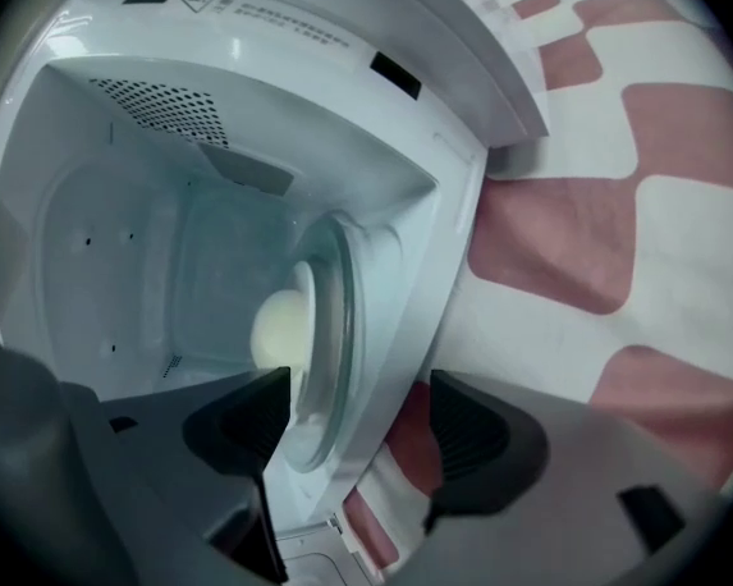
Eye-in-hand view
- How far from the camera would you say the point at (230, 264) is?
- 9.8 in
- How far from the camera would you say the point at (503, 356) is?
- 3.4 in
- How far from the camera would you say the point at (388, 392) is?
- 3.8 in
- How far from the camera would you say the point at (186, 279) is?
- 8.6 in
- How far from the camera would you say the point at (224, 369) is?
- 10.5 in
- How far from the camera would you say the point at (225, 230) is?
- 9.1 in
